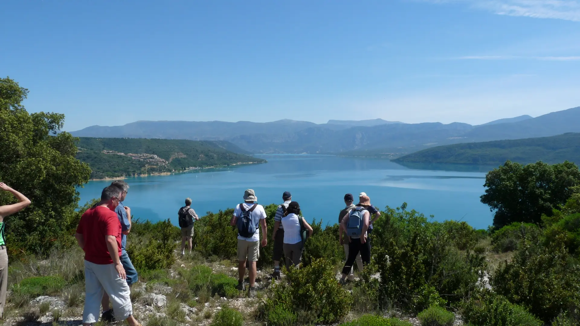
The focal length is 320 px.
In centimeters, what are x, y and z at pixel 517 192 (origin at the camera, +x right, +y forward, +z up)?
(1728, 2458, -223)

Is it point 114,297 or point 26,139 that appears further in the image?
point 26,139

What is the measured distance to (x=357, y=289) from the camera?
4062mm

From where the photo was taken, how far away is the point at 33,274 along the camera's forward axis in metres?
4.78

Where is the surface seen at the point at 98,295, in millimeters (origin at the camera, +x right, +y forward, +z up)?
(-1831, 3102, -1268)

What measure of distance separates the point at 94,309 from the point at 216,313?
3.93 feet

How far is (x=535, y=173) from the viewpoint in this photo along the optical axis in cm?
2409

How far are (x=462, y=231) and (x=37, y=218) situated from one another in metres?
12.1

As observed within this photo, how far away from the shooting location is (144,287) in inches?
172

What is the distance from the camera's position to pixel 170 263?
18.5ft

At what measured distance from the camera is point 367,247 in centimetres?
487

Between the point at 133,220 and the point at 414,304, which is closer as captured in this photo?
the point at 414,304

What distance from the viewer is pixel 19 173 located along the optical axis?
6.83 meters

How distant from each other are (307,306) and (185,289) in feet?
5.94

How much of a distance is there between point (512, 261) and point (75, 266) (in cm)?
613

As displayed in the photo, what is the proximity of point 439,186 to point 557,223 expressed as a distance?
72895 mm

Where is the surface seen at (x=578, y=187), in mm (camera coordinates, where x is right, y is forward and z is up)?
(15847, 17812, -1353)

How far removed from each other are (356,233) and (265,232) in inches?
52.0

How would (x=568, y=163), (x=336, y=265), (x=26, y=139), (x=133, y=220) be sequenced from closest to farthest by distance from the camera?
(x=336, y=265)
(x=26, y=139)
(x=133, y=220)
(x=568, y=163)

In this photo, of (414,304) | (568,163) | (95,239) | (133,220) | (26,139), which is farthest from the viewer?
(568,163)

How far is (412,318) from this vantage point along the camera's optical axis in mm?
3553

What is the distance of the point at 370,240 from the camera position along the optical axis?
652 centimetres

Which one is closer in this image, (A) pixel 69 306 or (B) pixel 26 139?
(A) pixel 69 306
